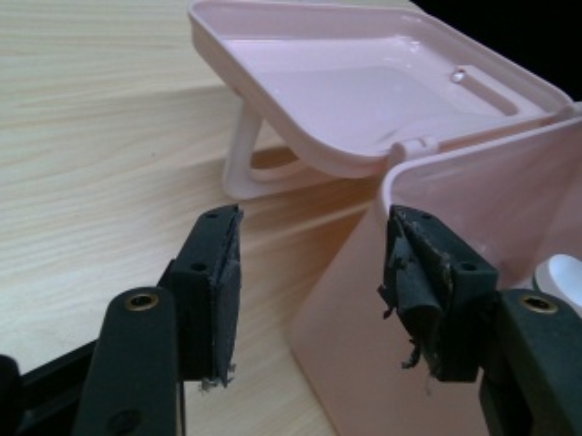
Question: For this image, determine the depth of pixel (231, 84). Answer in mm.
Answer: 202 mm

Question: What distance separates pixel (542, 253) from the camera in mm?
Answer: 297 mm

Question: Who's farther from the camera here, pixel (370, 118) or pixel (462, 100)?
Answer: pixel (462, 100)

Question: Where along the depth axis is pixel (330, 415), counting from the camera in mm?
Answer: 204 mm

Question: what is distance of pixel (215, 415) to the camera
Answer in mm.
Answer: 194 mm

